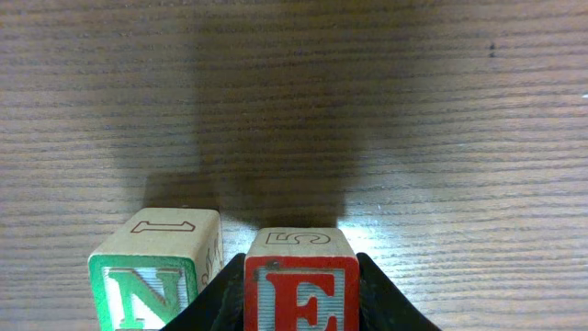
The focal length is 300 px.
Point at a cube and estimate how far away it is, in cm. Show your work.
Position in the image: (300, 260)
Endpoints: (244, 279), (358, 279)
Size in the image = 358 - 244 = 114 px
Physical size ≈ 2.9 cm
Distance = focal length · physical size / size in the image = 300 · 2.9 / 114 = 7.6 cm
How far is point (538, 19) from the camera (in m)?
0.093
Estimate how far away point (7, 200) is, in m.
0.107
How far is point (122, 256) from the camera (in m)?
0.080
